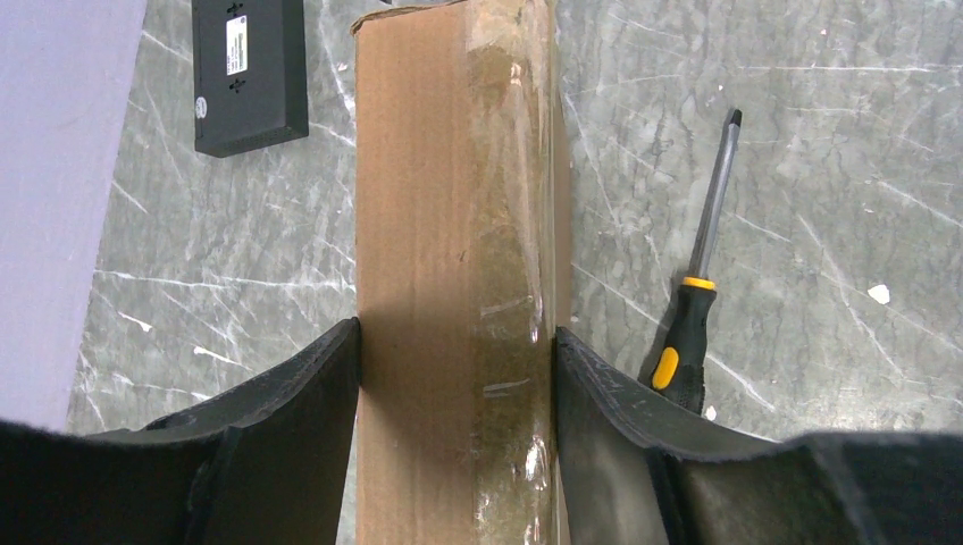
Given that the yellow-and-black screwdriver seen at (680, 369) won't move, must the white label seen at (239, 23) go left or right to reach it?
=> right
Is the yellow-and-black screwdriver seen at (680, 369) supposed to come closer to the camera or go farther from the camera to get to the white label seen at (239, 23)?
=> farther
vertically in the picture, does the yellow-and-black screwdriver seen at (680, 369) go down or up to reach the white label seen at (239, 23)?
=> up
